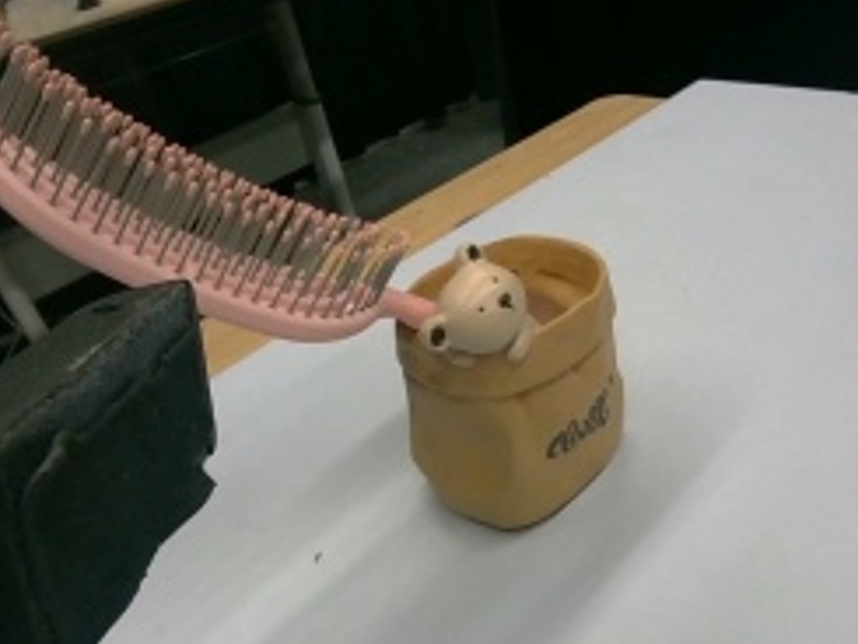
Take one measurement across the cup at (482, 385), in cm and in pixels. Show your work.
Actual span ~ 7.4 cm
Opposite edges: (407, 392), (617, 374)
Apparent span = sqrt((617 - 407)**2 + (392 - 374)**2) = 211 px
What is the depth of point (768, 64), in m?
1.163
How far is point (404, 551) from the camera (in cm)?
27.6
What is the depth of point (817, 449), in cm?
28.2
